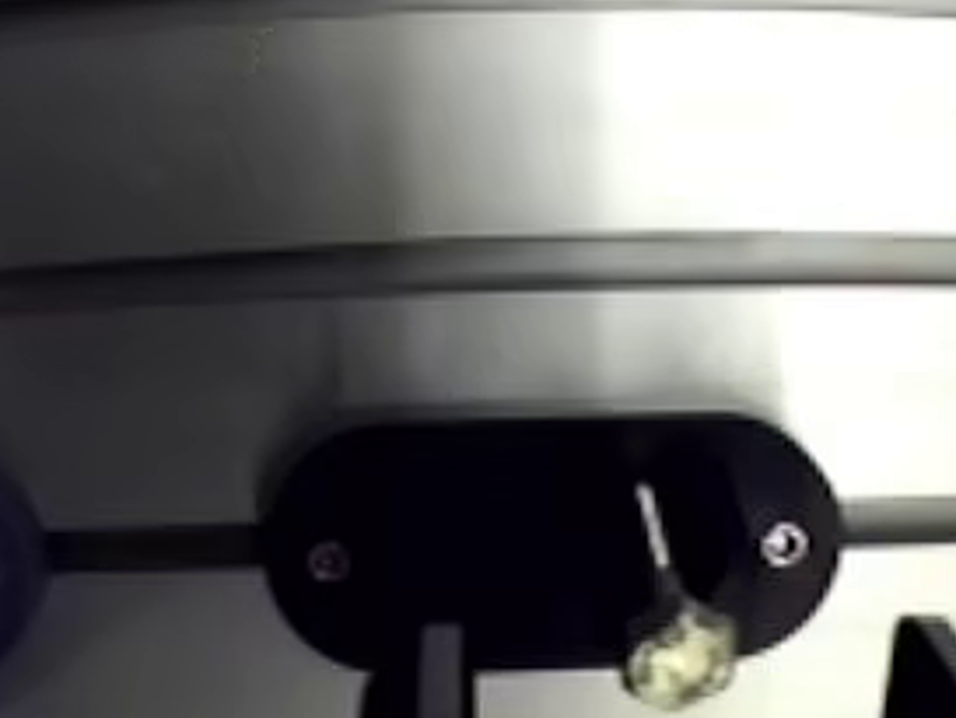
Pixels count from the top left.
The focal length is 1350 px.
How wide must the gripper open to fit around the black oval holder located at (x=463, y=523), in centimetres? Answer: 4.3 cm
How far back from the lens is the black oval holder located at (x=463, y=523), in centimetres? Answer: 23.1 cm
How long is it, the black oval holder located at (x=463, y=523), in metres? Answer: 0.103 m
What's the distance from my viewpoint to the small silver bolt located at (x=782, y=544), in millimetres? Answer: 233 mm
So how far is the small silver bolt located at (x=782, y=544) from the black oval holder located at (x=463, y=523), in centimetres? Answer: 5.6 cm
